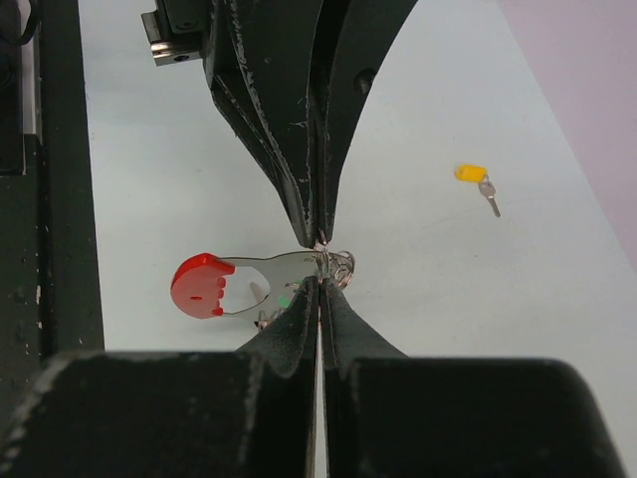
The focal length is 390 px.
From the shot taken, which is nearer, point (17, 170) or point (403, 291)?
point (17, 170)

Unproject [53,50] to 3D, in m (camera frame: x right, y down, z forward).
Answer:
(-0.277, -0.197, 0.396)

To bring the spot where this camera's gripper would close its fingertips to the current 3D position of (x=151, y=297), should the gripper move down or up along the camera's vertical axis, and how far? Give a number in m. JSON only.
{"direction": "down", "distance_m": 0.031}

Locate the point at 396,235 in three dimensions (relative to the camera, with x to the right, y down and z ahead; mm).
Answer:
(86, -7, 454)

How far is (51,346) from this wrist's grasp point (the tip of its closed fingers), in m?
0.27

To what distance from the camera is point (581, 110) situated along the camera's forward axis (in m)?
0.63

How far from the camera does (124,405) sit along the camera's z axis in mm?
32

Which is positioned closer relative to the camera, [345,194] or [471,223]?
[345,194]

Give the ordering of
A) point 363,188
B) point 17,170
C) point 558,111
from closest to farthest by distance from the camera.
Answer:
point 17,170, point 363,188, point 558,111

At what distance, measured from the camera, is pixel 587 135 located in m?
0.62

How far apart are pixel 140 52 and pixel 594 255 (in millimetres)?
657

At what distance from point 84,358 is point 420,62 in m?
0.65

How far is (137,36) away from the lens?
1.419ft

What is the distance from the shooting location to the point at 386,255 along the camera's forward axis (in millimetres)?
439

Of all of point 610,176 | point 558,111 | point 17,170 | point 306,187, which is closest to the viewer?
point 306,187

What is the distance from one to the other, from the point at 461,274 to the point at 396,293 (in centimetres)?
9.6

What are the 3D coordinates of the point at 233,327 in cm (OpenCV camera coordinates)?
(-8.1, 7.7, 35.1)

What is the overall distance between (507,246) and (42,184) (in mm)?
522

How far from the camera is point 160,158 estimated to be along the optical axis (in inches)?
15.29

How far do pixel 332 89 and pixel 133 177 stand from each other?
0.31m

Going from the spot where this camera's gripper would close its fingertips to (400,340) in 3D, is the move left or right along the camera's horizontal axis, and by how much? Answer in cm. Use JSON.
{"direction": "right", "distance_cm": 8.2}

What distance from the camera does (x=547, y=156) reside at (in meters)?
0.61

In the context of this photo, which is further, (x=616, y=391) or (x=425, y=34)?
(x=425, y=34)

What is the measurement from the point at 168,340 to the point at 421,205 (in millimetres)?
324

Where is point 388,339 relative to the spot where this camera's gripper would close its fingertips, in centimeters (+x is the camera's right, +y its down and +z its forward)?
(6.9, 8.3, 25.1)

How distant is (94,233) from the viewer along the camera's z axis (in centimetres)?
34.5

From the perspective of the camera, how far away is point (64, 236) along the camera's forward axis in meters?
0.34
